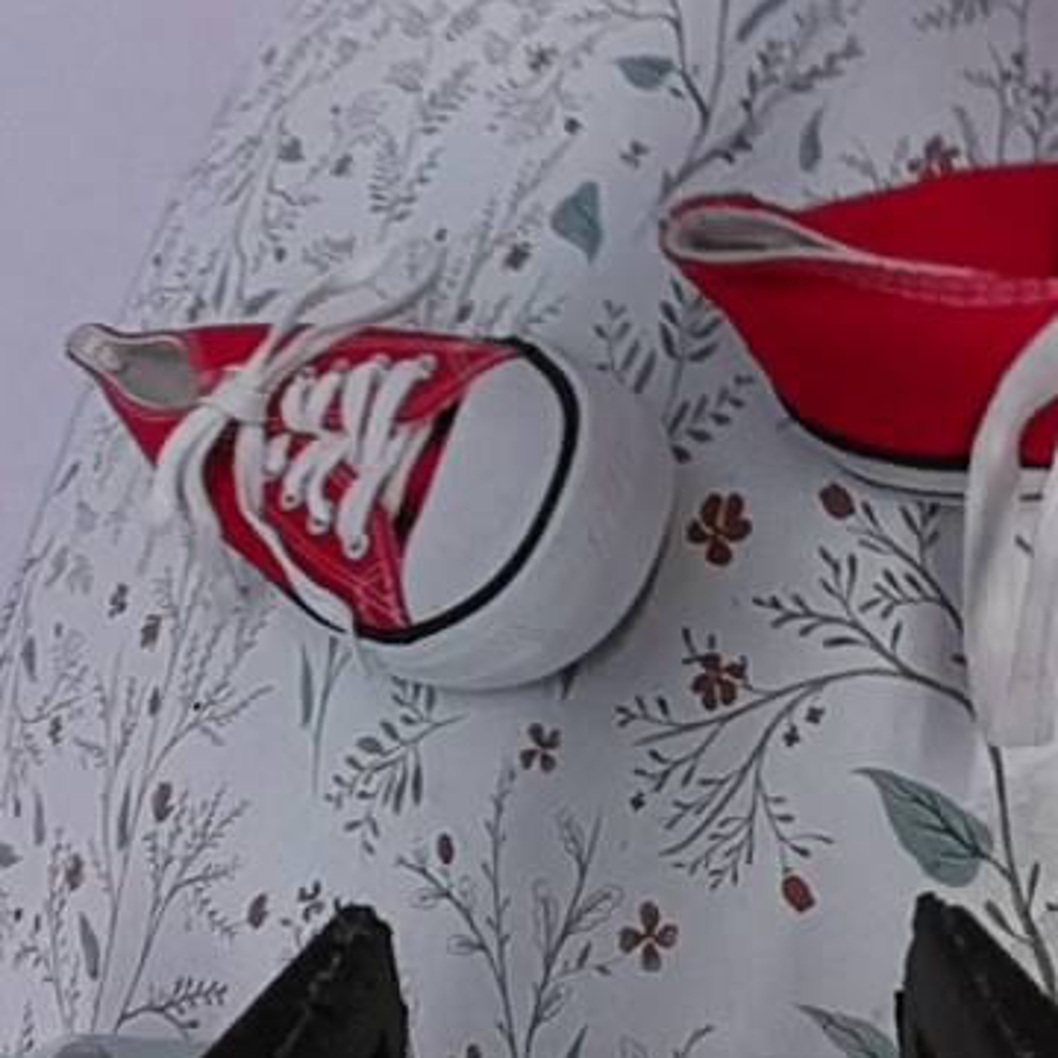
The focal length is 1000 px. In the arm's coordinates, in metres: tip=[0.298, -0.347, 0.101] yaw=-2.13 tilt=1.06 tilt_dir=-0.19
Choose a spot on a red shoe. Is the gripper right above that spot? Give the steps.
Red shoe: pixel (459, 495)
Spot straight below the gripper: (932, 947)
Gap right in the image ≈ -0.081 m
Gap up in the image ≈ 0.095 m
Image right, in the arm's axes = (cos(yaw), sin(yaw)) = (cos(-2.13), sin(-2.13)) = (-0.531, -0.848)
Image up, in the arm's axes = (-sin(yaw), cos(yaw)) = (0.848, -0.531)
Move = gap right * image right + gap up * image up = -0.081 * (-0.531, -0.848) + 0.095 * (0.848, -0.531) = (0.124, 0.018) m
Goal = tip + move = (0.298, -0.347) + (0.124, 0.018) = (0.422, -0.329) m
Distance to move = sqrt(0.124^2 + 0.018^2) = 0.125 m
Lined up (within 0.02 m)? 0.125 >= 0.02, so no
